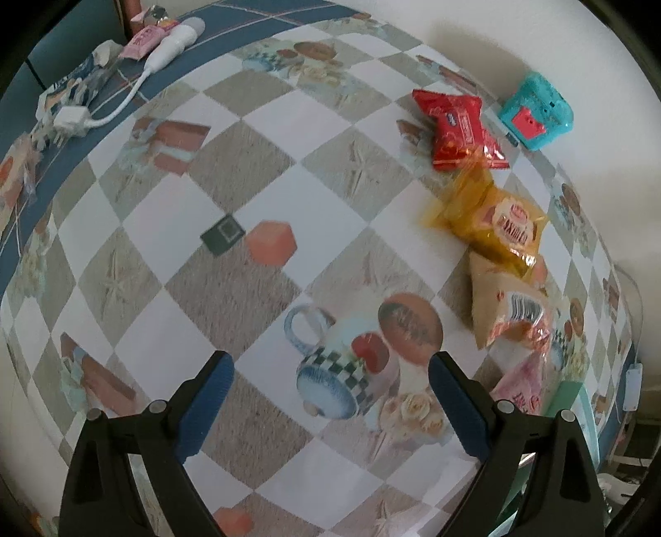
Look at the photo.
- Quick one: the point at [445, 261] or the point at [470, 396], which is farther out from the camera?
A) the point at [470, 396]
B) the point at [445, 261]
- B
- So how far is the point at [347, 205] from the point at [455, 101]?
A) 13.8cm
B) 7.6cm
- A
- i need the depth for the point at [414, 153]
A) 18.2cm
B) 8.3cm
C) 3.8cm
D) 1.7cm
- A
